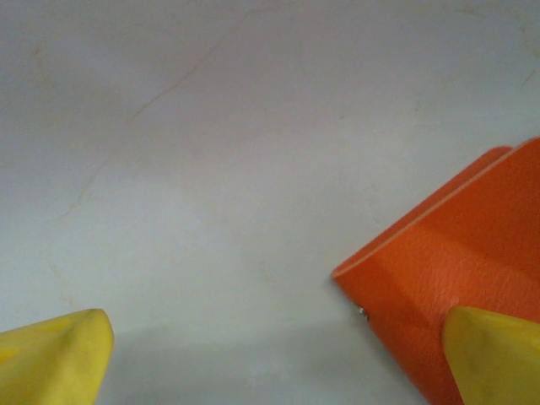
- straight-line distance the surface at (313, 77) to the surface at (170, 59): 5.0cm
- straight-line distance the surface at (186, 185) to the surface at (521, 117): 11.1cm
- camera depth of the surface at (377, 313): 9.9cm
